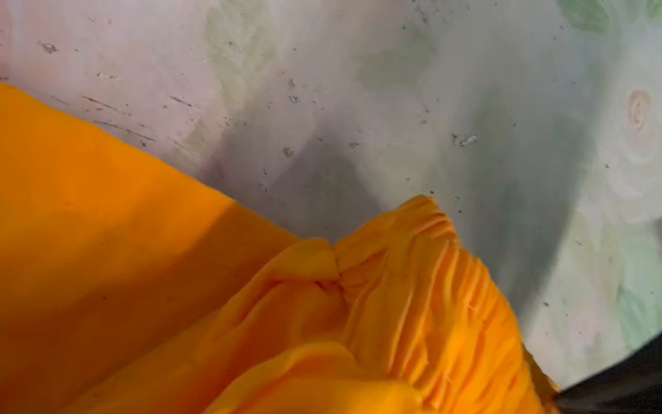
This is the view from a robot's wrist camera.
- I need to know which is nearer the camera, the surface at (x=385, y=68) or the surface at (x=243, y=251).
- Going with the surface at (x=243, y=251).
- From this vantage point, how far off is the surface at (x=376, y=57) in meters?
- The surface at (x=376, y=57) sits about 0.211 metres away.
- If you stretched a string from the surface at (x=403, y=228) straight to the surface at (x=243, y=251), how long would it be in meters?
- About 0.054 metres apart.
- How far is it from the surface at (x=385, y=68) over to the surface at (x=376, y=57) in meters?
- It's about 0.007 metres.
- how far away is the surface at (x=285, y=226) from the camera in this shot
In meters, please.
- It's 0.188 metres away.
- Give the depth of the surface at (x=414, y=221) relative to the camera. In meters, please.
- 0.163 metres, roughly.
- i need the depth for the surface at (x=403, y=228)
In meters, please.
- I'd estimate 0.161 metres.
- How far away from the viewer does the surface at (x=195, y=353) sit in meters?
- Close to 0.133 metres.
